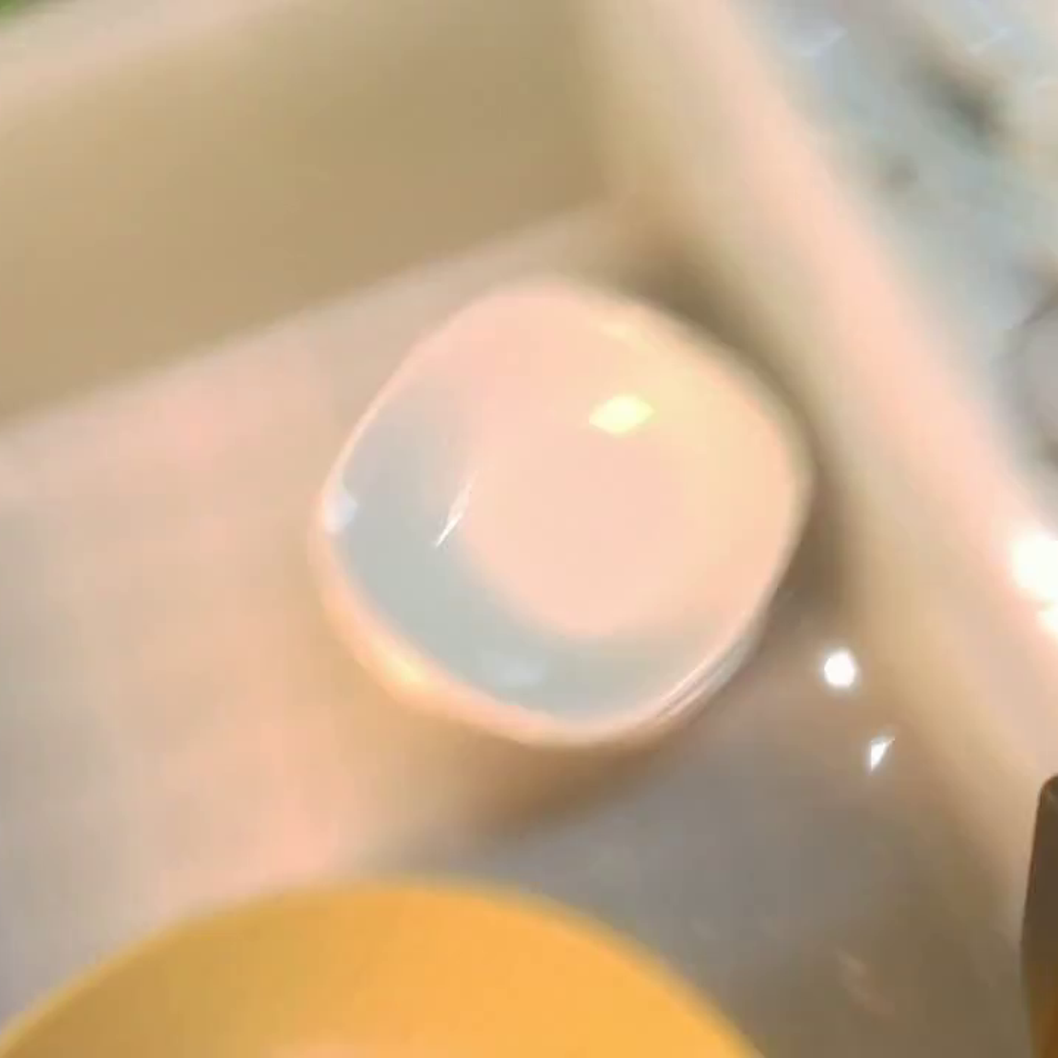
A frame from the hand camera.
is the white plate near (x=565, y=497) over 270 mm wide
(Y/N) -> N
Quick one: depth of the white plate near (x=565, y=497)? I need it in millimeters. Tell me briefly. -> Depth: 385 mm.
